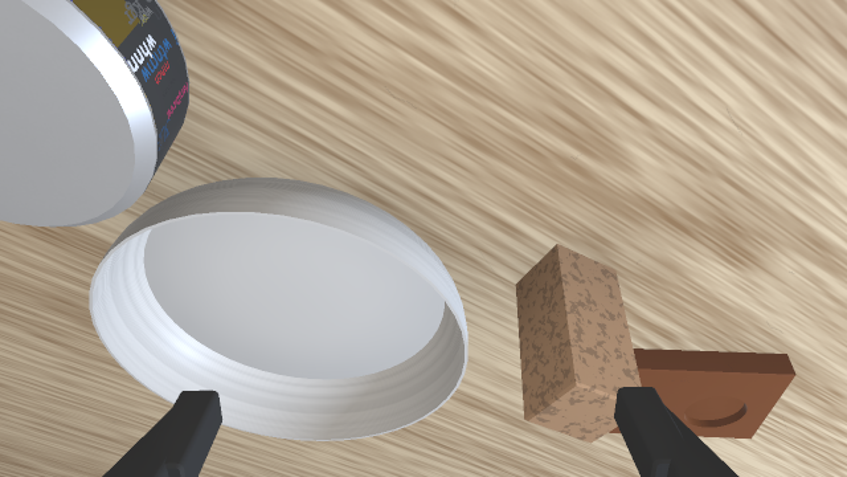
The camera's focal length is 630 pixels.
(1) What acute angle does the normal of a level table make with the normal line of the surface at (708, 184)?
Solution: 0°
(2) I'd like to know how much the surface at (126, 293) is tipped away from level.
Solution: 65°
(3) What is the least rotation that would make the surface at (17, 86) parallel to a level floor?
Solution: 0°
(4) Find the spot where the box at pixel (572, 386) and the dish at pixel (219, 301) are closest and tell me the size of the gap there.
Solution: 2 cm
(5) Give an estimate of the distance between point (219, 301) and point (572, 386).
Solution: 15 cm
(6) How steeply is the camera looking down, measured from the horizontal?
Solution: 46°
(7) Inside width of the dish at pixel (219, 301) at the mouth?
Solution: 13 cm
